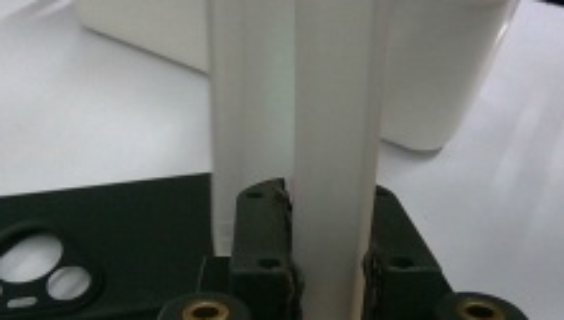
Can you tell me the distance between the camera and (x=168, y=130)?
12.18 inches

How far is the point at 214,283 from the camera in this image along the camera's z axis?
0.293ft

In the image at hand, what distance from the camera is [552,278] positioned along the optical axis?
0.25m

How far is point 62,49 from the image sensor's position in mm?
366

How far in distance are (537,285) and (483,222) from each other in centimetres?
4.0

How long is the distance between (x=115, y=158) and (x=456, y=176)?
0.18 m

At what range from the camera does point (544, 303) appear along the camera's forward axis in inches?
9.27

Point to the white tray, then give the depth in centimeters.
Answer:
(433, 19), 24.8 centimeters

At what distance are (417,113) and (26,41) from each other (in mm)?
262

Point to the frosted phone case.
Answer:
(298, 95)

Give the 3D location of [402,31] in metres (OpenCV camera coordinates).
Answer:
(0.054, -0.058, 0.259)

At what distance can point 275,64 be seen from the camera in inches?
4.07

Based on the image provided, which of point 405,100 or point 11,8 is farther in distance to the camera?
point 11,8

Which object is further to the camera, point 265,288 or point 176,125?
point 176,125

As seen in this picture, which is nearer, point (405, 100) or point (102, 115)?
point (405, 100)

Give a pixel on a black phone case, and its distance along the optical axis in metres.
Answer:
(90, 250), 0.231 metres

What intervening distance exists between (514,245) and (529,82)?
0.14 m

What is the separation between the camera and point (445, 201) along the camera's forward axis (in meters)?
0.28

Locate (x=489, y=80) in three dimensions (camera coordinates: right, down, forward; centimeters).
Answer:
(13.2, -5.0, 36.3)

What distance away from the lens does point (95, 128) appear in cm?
30.7
